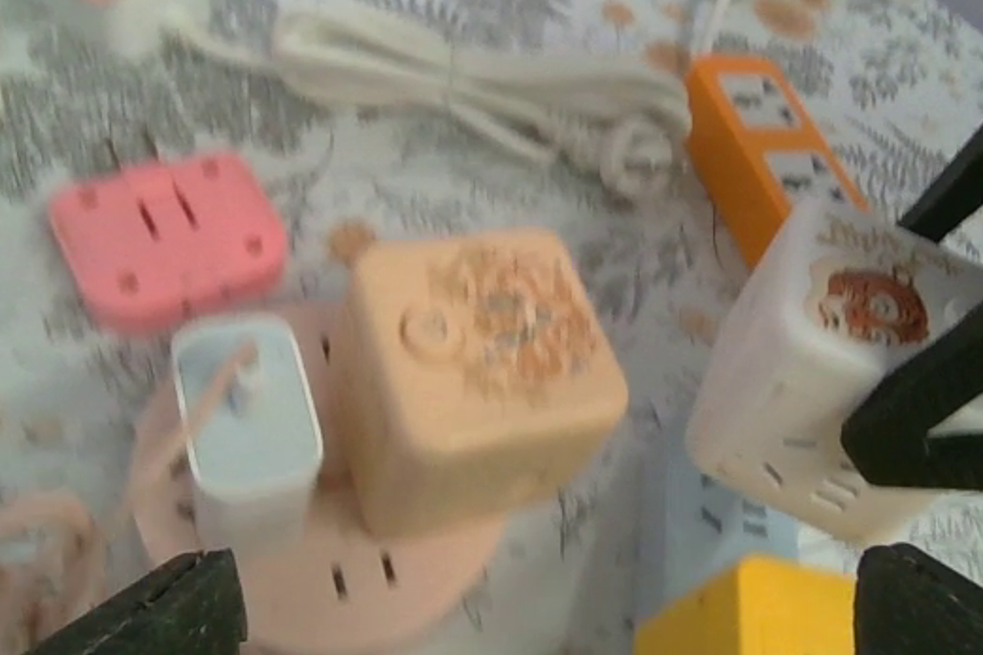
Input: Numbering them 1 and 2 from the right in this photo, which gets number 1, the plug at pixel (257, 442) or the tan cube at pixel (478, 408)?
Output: the tan cube
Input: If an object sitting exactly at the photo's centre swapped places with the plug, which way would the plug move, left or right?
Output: right
